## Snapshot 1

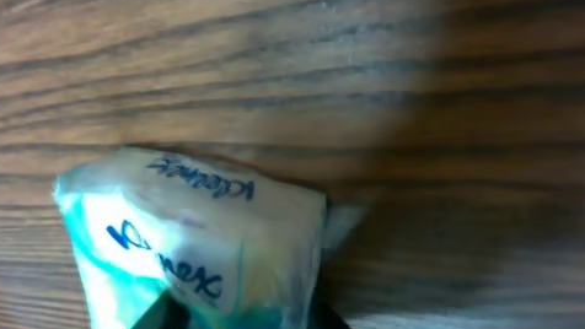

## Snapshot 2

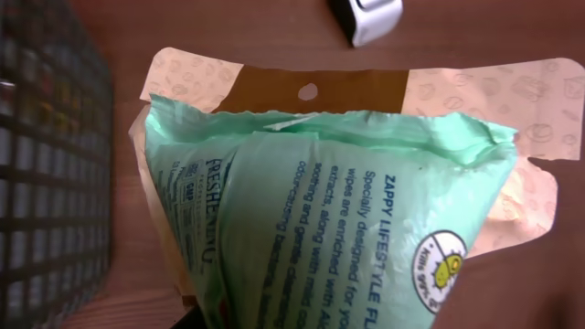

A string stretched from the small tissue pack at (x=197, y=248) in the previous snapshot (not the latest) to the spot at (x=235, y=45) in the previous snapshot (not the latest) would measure 4.1 centimeters.
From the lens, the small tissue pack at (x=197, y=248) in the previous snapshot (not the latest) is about 8.0 centimeters away.
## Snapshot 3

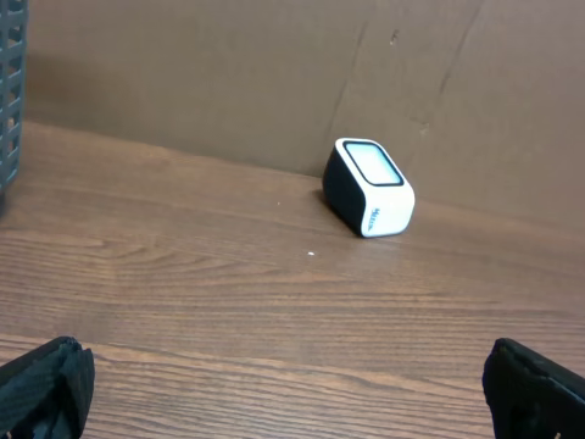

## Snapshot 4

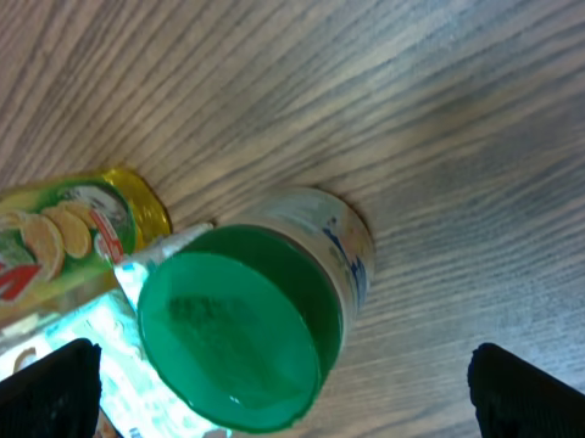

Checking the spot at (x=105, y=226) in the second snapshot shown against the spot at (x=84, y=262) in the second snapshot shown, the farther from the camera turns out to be the spot at (x=105, y=226) in the second snapshot shown.
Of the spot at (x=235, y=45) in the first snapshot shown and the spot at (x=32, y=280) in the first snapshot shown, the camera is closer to the spot at (x=235, y=45) in the first snapshot shown.
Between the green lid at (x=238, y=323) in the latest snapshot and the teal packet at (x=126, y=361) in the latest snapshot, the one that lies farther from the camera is the teal packet.
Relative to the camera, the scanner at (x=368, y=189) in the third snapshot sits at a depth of 49.1 centimeters.
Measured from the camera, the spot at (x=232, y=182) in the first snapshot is 8.6 centimeters away.
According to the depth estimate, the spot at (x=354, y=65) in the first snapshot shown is 7.3 centimeters from the camera.
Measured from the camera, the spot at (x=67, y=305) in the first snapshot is 13.1 centimeters away.
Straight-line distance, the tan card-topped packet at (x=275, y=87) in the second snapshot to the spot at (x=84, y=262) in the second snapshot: 35.4 centimeters.
